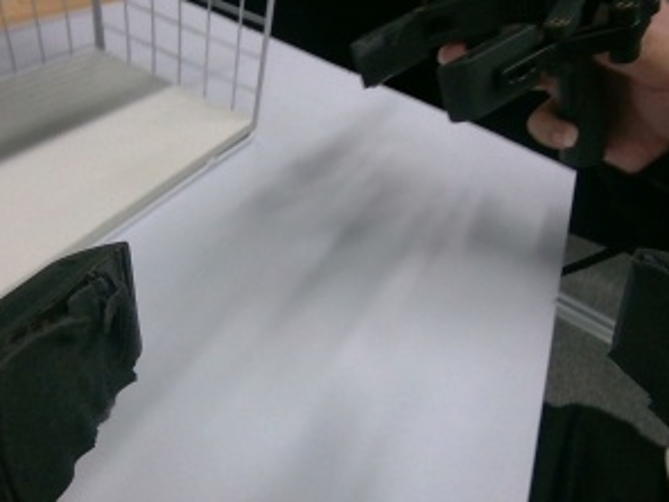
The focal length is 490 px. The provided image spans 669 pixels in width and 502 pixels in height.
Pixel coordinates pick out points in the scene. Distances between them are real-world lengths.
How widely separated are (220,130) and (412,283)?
0.581 feet

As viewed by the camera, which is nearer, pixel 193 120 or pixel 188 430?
pixel 188 430

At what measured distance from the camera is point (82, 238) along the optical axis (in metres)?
0.25

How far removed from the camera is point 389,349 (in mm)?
265

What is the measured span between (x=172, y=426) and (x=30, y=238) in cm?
12.3

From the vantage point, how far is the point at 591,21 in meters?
0.20

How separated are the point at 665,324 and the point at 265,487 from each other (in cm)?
16.8

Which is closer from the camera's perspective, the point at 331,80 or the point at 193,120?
the point at 193,120

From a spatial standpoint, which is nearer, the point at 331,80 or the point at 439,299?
the point at 439,299

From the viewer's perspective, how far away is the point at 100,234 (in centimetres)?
26.7

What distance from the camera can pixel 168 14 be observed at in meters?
0.50

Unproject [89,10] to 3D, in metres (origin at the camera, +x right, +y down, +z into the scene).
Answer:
(-0.236, -0.231, 0.461)

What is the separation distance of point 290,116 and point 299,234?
0.15 meters

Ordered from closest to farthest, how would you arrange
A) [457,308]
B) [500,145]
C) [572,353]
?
[457,308] < [500,145] < [572,353]

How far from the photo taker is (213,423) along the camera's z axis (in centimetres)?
21.3

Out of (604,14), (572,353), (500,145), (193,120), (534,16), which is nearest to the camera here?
(604,14)

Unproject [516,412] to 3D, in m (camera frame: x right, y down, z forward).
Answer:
(0.094, 0.083, 0.254)

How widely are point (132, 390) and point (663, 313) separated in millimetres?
204

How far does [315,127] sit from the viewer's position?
0.41 m

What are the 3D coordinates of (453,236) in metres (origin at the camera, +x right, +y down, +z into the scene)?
(0.085, -0.010, 0.351)

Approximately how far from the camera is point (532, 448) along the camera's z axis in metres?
0.24

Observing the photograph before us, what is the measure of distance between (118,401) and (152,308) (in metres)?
0.05

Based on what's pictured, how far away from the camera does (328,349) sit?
25.6 centimetres
